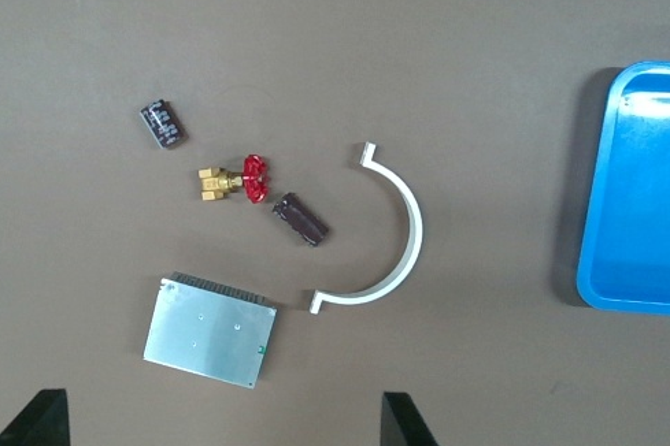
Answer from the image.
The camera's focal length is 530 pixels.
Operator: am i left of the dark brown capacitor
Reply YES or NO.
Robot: YES
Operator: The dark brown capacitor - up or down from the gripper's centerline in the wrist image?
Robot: up
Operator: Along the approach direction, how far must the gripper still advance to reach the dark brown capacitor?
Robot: 421 millimetres
